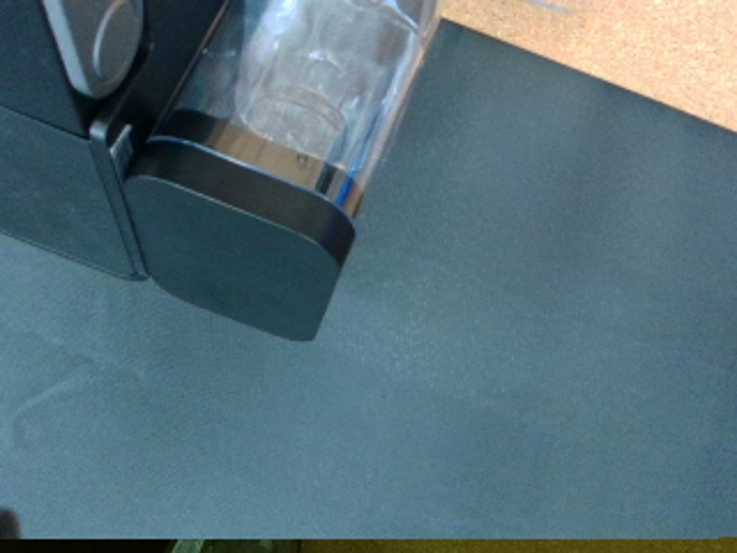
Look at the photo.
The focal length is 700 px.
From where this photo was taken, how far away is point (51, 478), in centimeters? 37.0 cm
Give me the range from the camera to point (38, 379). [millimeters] 386 mm
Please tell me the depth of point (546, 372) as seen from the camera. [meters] 0.448 m
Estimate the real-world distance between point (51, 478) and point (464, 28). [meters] 0.410 m
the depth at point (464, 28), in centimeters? 53.5 cm
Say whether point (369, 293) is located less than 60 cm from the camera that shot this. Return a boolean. true
